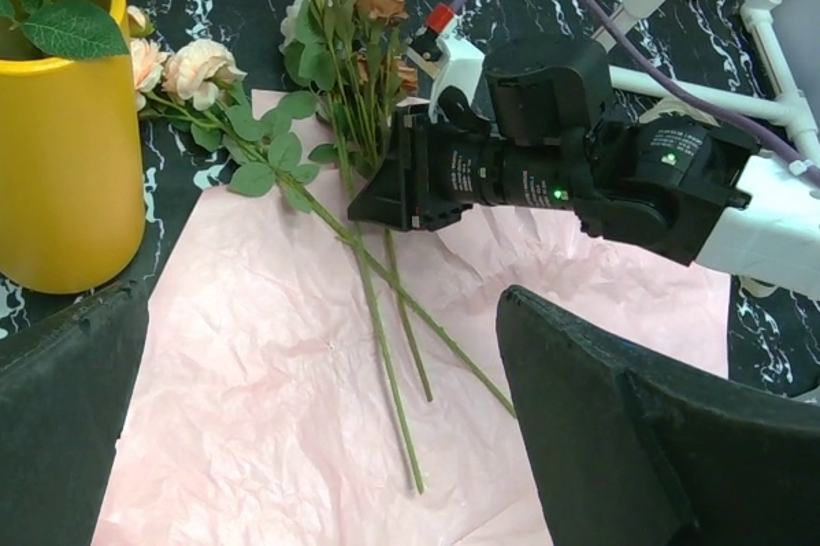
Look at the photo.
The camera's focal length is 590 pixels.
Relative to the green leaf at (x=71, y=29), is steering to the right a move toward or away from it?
away from
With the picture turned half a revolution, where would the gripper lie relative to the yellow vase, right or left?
left
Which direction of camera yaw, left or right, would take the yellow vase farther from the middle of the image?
right
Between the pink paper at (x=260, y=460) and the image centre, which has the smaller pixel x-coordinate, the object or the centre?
the object
